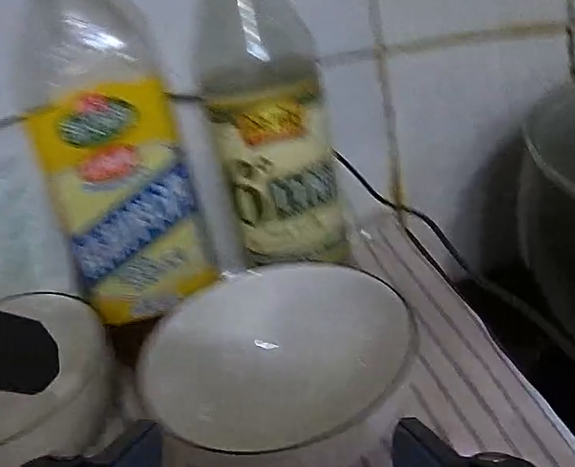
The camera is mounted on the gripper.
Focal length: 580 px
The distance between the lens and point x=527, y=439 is 234 millimetres.
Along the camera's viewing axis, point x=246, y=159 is 301 millimetres out.
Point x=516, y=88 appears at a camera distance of 389 millimetres.
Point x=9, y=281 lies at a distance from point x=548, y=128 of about 314 millimetres.
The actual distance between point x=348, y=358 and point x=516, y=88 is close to 247 millimetres.
